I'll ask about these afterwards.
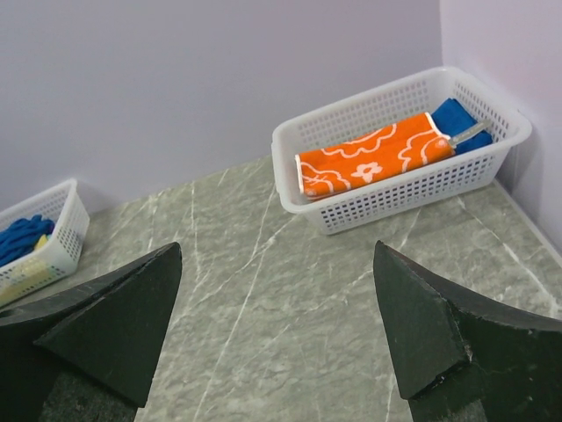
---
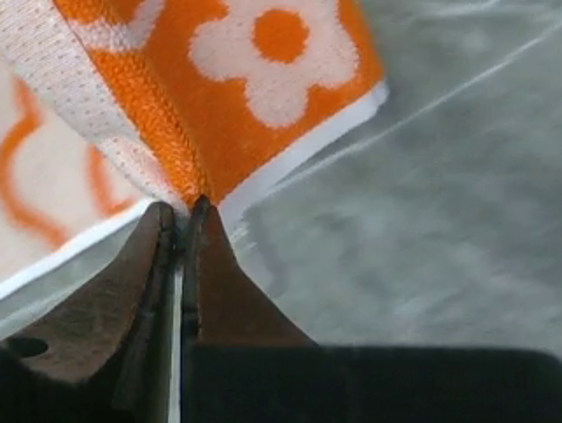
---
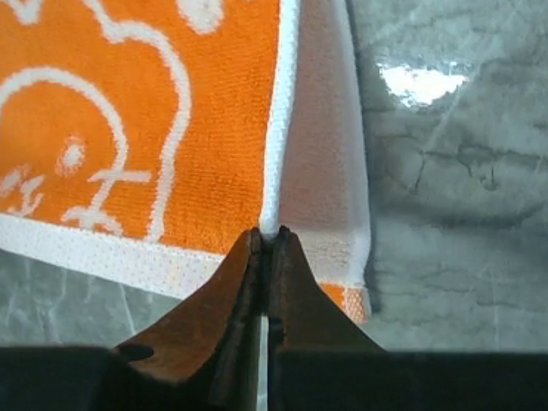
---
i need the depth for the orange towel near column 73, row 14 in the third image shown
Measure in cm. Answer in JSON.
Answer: {"answer_cm": 19.6}
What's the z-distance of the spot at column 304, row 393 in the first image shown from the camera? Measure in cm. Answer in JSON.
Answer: {"answer_cm": 40.5}
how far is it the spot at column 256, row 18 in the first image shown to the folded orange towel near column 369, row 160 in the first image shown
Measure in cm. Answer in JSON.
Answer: {"answer_cm": 32.4}
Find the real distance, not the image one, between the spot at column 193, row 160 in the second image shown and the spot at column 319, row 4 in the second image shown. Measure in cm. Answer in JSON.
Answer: {"answer_cm": 7.9}
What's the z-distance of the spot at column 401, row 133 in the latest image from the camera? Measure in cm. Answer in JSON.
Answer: {"answer_cm": 15.3}
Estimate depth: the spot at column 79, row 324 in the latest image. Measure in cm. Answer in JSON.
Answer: {"answer_cm": 30.5}
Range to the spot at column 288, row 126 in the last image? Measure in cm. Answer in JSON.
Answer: {"answer_cm": 15.5}
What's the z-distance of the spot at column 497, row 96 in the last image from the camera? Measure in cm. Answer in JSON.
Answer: {"answer_cm": 13.5}
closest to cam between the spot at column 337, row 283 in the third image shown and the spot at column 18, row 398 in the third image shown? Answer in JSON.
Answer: {"answer": "spot at column 18, row 398 in the third image shown"}
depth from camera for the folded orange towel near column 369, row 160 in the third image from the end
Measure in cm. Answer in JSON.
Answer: {"answer_cm": 57.8}
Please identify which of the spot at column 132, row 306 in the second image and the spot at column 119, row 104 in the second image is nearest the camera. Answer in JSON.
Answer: {"answer": "spot at column 132, row 306 in the second image"}
